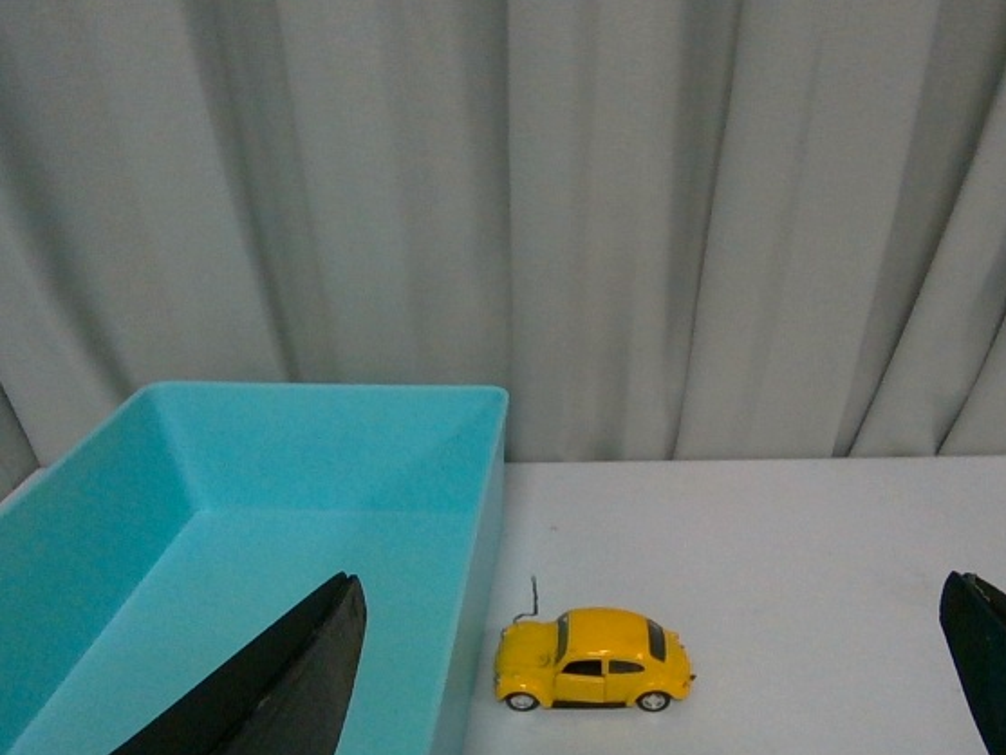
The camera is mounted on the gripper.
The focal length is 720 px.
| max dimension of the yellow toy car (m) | 0.102 |
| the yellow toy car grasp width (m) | 0.048 |
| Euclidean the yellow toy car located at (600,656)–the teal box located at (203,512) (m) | 0.319 |
